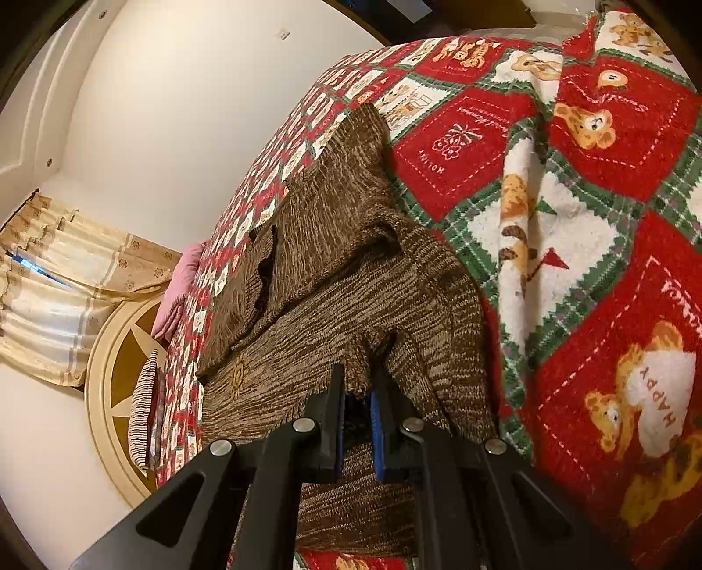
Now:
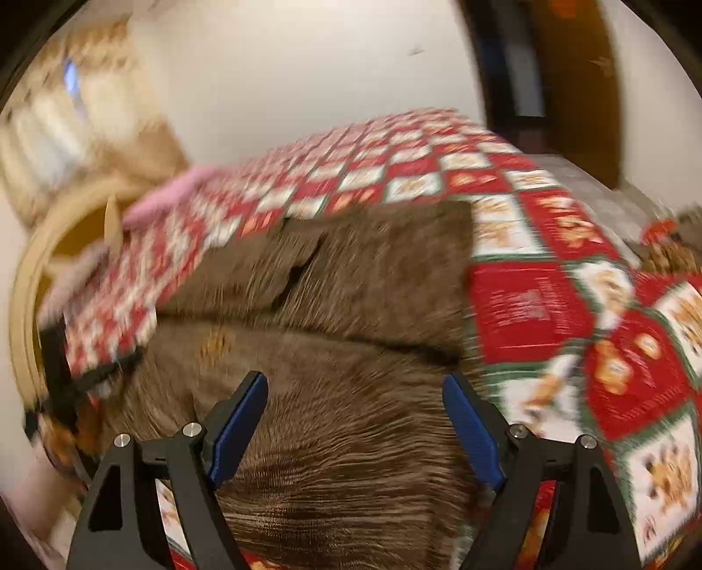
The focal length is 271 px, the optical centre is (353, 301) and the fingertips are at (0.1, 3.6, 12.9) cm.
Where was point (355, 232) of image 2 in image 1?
[294, 202]
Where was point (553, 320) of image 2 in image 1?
[489, 132]
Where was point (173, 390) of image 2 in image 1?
[226, 430]
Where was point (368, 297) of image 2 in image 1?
[317, 243]
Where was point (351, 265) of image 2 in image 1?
[299, 230]
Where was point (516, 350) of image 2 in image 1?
[463, 186]
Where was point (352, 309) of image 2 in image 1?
[308, 263]
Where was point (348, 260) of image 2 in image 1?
[296, 227]
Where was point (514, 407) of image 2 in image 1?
[494, 243]
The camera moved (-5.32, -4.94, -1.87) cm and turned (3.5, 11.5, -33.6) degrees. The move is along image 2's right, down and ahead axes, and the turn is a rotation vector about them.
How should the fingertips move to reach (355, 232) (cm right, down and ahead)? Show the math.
Same point in image 1: (294, 202)
Lens distortion: small
Corrected for the turn = (294, 202) rotated by (-3.5, -11.5, 33.6) degrees = (302, 184)
Disparity in x = 302 − 355 = -53 px
Pixels from centre = 302 − 353 = -51 px
Depth = (focal length × move right − pixels from centre × move ahead) ÷ disparity = (271 × (-5.32) − (-51) × (-1.87)) ÷ (-53) = (-1441.72 − 95.37) ÷ (-53) = -1537.09 ÷ (-53) = 29.0 cm
Right of the camera ≈ 0.1 cm
Down from the camera ≈ -7.6 cm
From the fingertips = (right, down, depth) − fingertips = (0.1, -7.6, 29.0) − (0.1, 3.6, 12.9) = (0.0, -11.2, 16.1) cm
Between the fingers? no
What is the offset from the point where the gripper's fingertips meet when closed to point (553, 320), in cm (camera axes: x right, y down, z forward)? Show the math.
Same point in image 1: (489, 132)
Lens distortion: too large to triangulate
Depth ≈ 15.3 cm
Right of the camera ≈ 14.2 cm
Down from the camera ≈ 1.4 cm
From the fingertips = (right, down, depth) − fingertips = (14.2, 1.4, 15.3) − (0.1, 3.6, 12.9) = (14.1, -2.2, 2.4) cm
Between the fingers? no
